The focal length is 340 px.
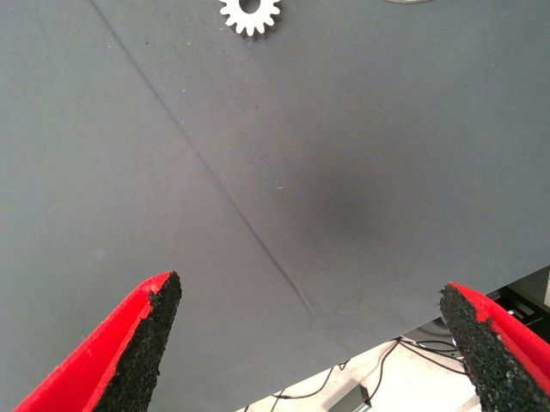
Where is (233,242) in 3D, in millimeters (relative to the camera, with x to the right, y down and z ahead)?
(-43, 30, 300)

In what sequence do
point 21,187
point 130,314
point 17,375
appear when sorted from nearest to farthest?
point 130,314
point 21,187
point 17,375

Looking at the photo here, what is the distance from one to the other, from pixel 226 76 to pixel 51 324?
298 millimetres

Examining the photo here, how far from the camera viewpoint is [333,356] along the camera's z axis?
1.096ft

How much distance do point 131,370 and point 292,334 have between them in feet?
0.906

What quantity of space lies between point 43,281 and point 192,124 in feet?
0.704

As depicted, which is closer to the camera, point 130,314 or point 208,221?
point 130,314

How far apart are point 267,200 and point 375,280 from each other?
0.409 feet

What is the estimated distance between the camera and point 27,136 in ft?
0.904

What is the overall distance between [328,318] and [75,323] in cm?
25.2

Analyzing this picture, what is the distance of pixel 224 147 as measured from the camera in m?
0.275

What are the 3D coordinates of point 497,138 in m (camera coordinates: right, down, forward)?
(0.175, -0.057, 0.267)

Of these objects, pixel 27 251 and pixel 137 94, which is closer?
pixel 137 94

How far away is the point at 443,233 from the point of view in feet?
0.960

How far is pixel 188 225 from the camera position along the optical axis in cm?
29.6

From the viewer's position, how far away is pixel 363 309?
317mm

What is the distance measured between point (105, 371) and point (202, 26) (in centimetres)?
25.1

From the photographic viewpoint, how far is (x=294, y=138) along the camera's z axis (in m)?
0.272

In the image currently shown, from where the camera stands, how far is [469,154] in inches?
10.69

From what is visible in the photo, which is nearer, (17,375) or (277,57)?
(277,57)

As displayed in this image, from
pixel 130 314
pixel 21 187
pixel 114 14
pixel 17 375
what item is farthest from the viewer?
pixel 17 375

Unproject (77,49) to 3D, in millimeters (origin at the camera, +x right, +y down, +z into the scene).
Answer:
(-156, -123, 254)

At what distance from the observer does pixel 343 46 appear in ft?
0.822
